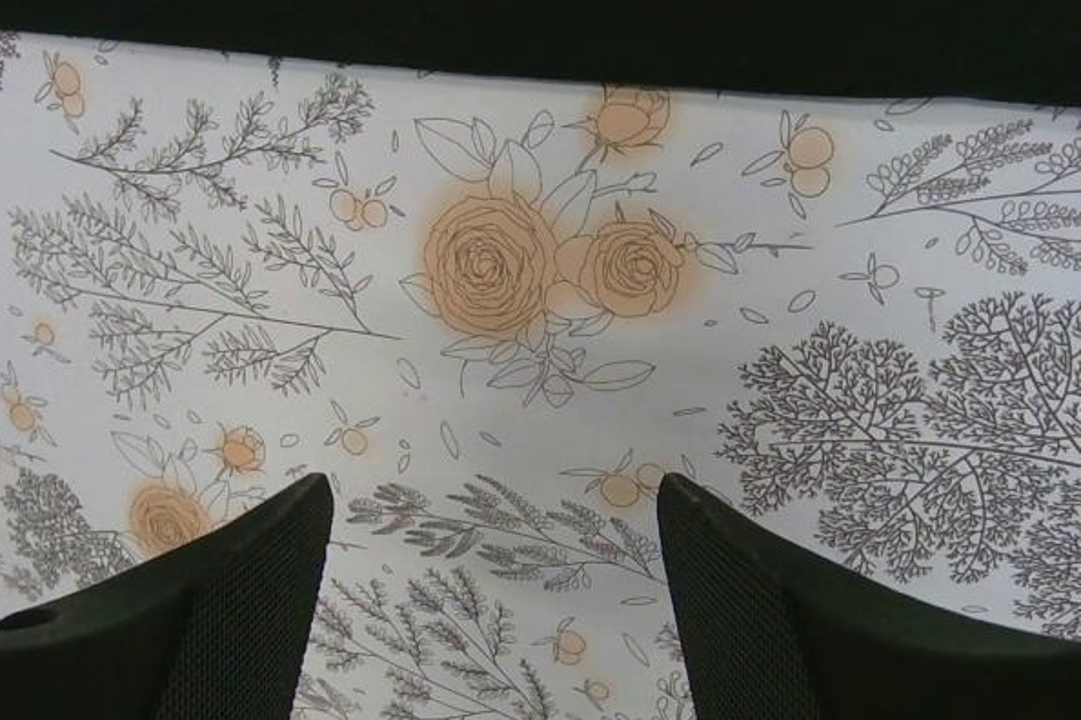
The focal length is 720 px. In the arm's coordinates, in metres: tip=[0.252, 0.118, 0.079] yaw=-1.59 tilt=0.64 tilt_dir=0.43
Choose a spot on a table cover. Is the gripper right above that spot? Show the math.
Table cover: pixel (492, 302)
Going straight down, the gripper lands at: (567, 395)
Gap right in the picture ≈ -0.022 m
Gap up in the picture ≈ 0.026 m
Picture right, in the arm's axes = (cos(yaw), sin(yaw)) = (cos(-1.59), sin(-1.59)) = (-0.019, -1.000)
Picture up, in the arm's axes = (-sin(yaw), cos(yaw)) = (1.000, -0.019)
Move = gap right × picture right + gap up × picture up = -0.022 × (-0.019, -1.000) + 0.026 × (1.000, -0.019) = (0.026, 0.022) m
Target = tip + move = (0.252, 0.118) + (0.026, 0.022) = (0.278, 0.140) m
Distance to move = √(0.026² + 0.022²) = 0.034 m
Lined up (within 0.02 m)? 0.034 ≥ 0.02, so no
